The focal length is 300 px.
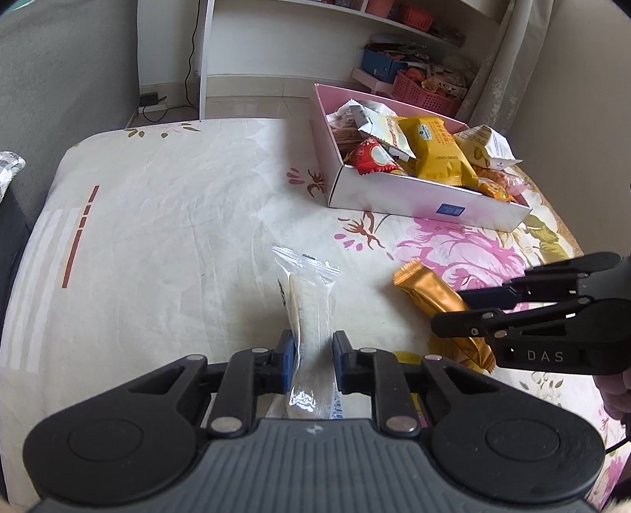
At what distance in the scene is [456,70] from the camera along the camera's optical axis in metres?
0.858

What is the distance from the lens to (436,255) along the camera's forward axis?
0.848ft

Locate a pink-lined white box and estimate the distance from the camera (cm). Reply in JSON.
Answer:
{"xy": [428, 197], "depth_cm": 26.1}

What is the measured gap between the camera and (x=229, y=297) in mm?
190

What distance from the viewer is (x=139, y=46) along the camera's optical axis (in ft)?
2.273

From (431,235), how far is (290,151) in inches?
6.69

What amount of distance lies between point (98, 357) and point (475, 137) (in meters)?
0.427

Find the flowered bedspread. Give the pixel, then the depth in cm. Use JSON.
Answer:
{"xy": [176, 221], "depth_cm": 21.6}

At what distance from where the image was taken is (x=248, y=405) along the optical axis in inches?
2.58

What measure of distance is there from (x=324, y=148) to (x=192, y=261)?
166 millimetres

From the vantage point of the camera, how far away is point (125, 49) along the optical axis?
562 mm

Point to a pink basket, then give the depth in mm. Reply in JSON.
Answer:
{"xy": [420, 96], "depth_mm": 864}

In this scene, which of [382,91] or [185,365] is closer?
[185,365]

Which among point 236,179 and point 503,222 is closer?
point 236,179

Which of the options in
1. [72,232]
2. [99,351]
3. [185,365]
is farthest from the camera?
[72,232]

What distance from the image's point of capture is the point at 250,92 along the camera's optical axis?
1065mm

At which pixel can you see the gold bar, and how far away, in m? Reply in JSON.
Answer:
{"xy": [430, 295], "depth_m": 0.199}

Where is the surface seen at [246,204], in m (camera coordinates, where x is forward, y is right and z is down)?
(0.244, -0.058, -0.044)

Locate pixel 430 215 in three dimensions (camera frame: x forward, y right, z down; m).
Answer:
(0.282, 0.116, -0.042)

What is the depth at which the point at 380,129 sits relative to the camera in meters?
0.262

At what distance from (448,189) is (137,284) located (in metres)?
0.270
